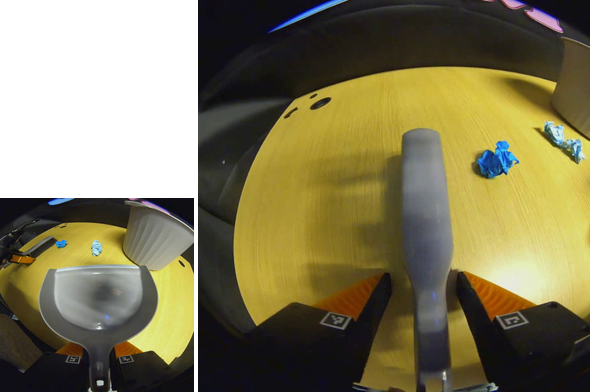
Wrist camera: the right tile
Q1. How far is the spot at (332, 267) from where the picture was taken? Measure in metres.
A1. Around 0.162 metres

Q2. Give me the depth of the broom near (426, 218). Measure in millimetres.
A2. Around 112 millimetres

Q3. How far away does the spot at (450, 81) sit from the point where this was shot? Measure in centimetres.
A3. Around 29.4 centimetres

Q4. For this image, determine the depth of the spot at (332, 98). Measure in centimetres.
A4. Around 33.0 centimetres

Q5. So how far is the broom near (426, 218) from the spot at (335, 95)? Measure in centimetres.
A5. Around 40.2 centimetres

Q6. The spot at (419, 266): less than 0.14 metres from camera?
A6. Yes

